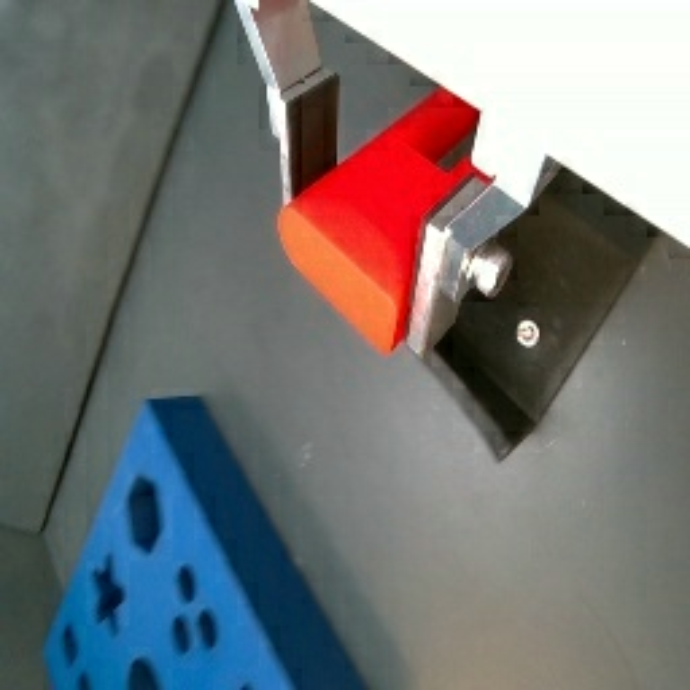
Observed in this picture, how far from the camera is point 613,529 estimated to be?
19.5cm

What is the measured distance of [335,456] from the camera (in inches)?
10.85

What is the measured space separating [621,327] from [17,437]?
52.6cm

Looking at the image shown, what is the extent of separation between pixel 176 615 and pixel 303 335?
0.538ft

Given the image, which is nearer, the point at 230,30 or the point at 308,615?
the point at 308,615

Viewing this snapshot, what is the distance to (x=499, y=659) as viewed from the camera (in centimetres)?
21.9

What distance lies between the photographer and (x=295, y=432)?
0.29 metres

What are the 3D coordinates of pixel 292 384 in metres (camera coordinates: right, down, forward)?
(-0.031, 0.019, 0.296)

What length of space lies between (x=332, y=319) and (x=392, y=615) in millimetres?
142

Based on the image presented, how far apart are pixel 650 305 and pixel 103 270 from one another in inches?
16.29

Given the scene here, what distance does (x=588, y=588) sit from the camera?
199 millimetres

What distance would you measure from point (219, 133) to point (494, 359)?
9.99 inches

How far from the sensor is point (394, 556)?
0.25m

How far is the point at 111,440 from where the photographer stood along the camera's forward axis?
41.1cm

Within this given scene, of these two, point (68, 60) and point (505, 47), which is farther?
point (68, 60)

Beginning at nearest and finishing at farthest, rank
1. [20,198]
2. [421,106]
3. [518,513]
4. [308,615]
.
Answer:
[421,106] < [518,513] < [308,615] < [20,198]

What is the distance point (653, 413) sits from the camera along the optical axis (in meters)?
0.19

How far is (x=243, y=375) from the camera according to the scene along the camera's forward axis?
320 mm

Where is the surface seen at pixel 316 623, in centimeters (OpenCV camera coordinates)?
(-1.3, 13.2, 26.7)

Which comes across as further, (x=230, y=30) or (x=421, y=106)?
(x=230, y=30)

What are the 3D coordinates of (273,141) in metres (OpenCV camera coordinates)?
(-0.047, -0.114, 0.311)

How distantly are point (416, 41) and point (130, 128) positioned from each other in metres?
0.34

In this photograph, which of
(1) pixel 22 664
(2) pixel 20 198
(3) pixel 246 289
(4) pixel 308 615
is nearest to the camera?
(4) pixel 308 615
